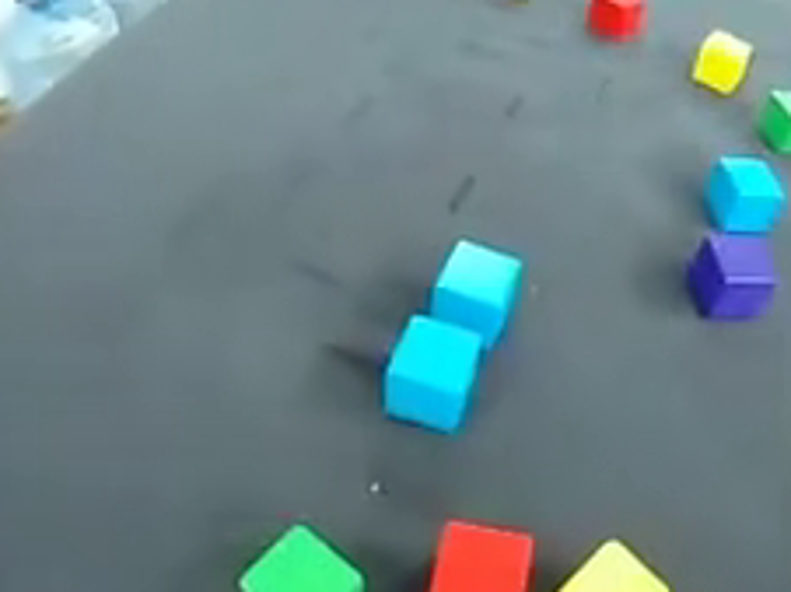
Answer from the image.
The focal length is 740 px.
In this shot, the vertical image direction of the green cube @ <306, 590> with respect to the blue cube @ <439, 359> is down.
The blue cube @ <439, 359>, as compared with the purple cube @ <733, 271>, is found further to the left in the image.
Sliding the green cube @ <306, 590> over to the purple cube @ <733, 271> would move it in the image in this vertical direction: up.
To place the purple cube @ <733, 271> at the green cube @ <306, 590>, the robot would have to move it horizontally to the left in the image.
